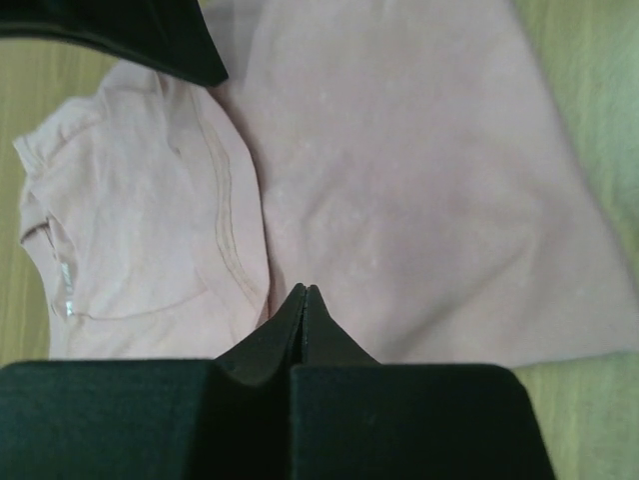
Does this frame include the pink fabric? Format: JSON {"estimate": true}
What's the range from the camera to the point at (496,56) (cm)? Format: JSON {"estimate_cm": 20.0}
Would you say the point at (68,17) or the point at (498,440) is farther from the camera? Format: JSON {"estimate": "point at (68,17)"}
